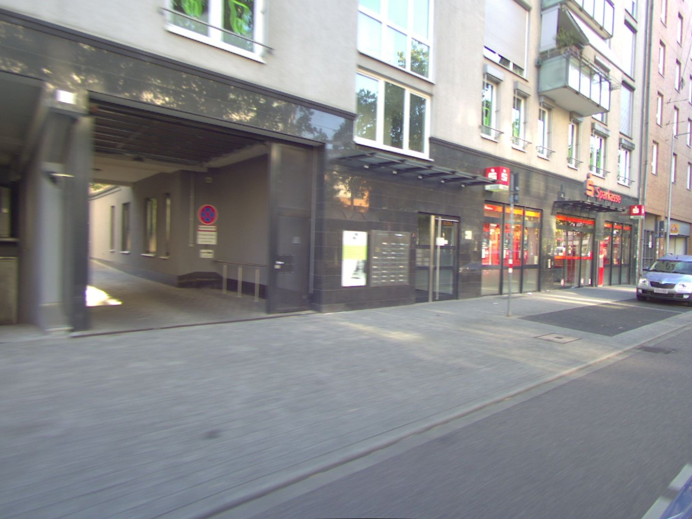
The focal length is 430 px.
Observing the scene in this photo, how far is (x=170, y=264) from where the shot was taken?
14151mm

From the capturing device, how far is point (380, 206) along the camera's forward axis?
10.2 m

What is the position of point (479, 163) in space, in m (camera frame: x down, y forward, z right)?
(-2.77, 12.68, 4.02)

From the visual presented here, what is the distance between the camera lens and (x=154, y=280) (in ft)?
49.7

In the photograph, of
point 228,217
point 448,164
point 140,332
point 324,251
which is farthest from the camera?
point 228,217

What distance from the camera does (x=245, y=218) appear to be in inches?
481

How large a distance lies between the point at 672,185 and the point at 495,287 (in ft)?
58.2

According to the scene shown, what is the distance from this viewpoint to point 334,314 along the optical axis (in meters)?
8.98

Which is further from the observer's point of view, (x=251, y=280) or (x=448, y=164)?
(x=251, y=280)

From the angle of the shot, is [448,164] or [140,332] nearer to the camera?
[140,332]

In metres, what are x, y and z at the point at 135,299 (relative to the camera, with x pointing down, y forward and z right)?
(0.91, 10.55, -5.01)

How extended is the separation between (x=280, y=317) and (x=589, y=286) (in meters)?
14.4

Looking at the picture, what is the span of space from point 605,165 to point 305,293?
16249 millimetres

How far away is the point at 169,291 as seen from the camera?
1220cm

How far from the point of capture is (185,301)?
10.5 meters

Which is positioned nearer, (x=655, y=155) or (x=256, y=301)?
(x=256, y=301)

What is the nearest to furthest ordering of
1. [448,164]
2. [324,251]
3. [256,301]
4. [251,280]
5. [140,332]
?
[140,332] < [324,251] < [448,164] < [256,301] < [251,280]

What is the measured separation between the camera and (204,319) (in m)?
8.01

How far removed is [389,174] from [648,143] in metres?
19.2

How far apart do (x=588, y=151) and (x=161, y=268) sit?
1716 cm

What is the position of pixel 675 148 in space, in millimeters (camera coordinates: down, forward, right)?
(-6293, 24311, 19469)

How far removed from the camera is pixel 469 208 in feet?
40.9

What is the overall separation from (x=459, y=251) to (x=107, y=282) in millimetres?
11091
